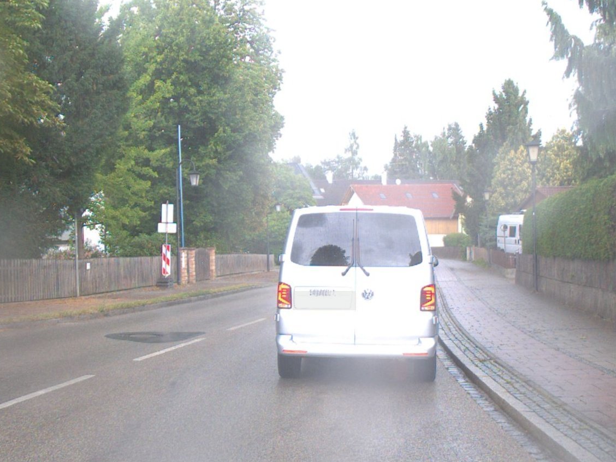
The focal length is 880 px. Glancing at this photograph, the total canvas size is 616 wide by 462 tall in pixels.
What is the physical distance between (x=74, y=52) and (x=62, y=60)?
18.4 inches

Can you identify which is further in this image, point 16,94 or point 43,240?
point 43,240

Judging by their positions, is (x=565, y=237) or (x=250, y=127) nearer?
(x=565, y=237)

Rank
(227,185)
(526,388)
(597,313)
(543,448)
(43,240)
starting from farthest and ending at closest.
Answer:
(227,185)
(43,240)
(597,313)
(526,388)
(543,448)

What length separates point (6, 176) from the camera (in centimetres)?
2090

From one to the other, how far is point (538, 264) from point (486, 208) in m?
30.6

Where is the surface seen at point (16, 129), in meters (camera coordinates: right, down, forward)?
(-6.61, -2.19, 19.86)

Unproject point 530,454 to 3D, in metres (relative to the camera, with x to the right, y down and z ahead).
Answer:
(1.67, 1.60, 6.64)

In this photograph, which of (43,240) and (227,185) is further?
(227,185)

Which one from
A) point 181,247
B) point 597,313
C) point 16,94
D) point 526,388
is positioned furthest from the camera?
point 181,247

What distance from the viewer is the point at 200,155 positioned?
41.5m

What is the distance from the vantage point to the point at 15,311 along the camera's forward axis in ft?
62.6

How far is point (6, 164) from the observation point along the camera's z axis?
20.3 meters

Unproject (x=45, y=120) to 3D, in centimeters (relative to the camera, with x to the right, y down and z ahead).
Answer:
(-582, -232, 1937)

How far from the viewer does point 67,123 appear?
22020 millimetres

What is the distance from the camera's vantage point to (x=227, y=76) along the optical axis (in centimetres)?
4031

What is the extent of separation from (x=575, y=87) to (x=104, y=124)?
11188 millimetres

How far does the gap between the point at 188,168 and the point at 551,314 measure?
24281 millimetres

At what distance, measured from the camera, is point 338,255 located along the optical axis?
9.56 metres

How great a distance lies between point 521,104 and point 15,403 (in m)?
51.9

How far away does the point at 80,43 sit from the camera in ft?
69.4

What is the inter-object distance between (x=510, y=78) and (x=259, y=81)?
1858 cm

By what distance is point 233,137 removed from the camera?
39921 mm
